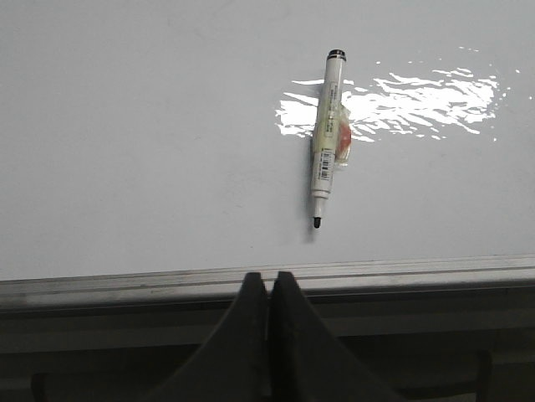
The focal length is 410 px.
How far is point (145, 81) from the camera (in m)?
0.342
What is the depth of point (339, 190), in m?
0.316
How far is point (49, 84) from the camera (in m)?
0.339
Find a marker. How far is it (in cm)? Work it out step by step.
Location: (328, 117)
Edges: (315, 227), (335, 50)
Apparent size = sqrt((335 - 315)**2 + (227 - 50)**2) = 178 px
Actual size ~ 13.5 cm
Depth = focal length * actual size / apparent size = 410 * 13.5 / 178 = 31.1 cm
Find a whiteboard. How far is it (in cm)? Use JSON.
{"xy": [155, 117], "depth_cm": 33.2}
